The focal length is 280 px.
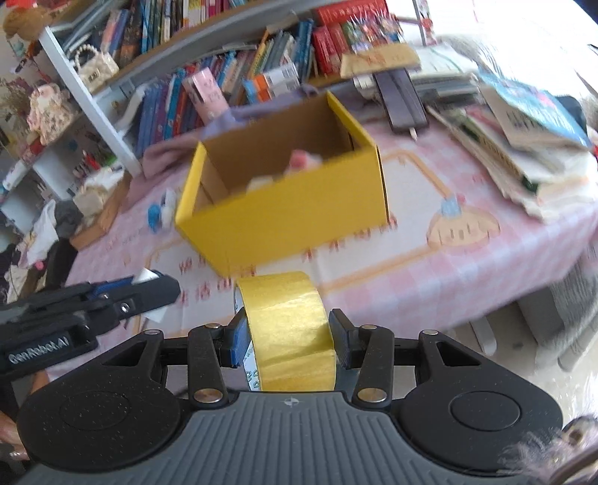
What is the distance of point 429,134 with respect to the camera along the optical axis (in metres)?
0.442

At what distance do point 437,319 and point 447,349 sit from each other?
0.319m

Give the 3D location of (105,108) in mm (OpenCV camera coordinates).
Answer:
(-579, -440, 659)

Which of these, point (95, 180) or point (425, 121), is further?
point (95, 180)

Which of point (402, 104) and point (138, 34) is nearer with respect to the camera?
point (402, 104)

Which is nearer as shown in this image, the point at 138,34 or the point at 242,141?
the point at 242,141

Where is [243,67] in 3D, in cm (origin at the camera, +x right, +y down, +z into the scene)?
(-12.7, -50.9, 66.1)

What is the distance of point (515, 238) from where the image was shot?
267 millimetres

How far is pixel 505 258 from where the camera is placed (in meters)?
0.265

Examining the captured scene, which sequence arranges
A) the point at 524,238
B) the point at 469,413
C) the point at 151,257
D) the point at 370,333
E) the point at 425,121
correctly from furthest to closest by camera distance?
1. the point at 151,257
2. the point at 425,121
3. the point at 524,238
4. the point at 370,333
5. the point at 469,413

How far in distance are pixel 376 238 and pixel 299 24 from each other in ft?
2.243

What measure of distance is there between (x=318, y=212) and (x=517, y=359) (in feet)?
3.249

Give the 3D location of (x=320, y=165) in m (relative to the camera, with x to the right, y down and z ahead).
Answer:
(0.032, -0.084, 0.275)

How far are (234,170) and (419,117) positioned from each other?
0.363 meters

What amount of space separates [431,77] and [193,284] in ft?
1.998

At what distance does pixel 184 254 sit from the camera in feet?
1.509

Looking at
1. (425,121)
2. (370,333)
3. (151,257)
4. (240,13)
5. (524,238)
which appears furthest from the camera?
(240,13)

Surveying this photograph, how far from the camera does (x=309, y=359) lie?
0.110 metres

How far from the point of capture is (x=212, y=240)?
331mm

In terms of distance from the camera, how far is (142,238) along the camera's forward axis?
54.9 centimetres

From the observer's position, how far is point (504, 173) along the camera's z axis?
310mm

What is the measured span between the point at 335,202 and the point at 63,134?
1.242 metres

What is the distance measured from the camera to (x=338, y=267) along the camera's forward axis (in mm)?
339
